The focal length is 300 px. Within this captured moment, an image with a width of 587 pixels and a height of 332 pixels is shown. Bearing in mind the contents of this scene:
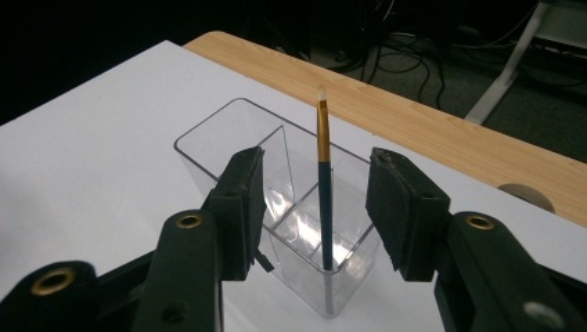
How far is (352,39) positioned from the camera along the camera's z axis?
163.3 cm

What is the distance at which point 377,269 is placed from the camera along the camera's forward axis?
0.228 m

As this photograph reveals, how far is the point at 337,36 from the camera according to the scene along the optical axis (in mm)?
1671

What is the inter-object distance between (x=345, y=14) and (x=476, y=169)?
144.9 centimetres

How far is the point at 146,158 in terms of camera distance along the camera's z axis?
33.3cm

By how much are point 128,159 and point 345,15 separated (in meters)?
1.493

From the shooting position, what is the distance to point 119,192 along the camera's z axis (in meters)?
0.304

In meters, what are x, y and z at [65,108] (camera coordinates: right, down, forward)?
(-0.311, -0.079, 0.409)

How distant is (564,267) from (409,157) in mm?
140

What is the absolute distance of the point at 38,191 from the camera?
12.43 inches

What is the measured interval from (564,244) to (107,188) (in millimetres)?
406

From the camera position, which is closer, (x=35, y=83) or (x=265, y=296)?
(x=265, y=296)

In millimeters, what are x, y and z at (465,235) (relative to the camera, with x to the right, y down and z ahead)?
(37, 15, 63)

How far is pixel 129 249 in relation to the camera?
0.855 feet

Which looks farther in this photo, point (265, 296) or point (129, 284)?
point (265, 296)

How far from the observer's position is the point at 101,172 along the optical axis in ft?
1.066

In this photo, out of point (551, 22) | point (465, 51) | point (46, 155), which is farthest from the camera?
point (465, 51)
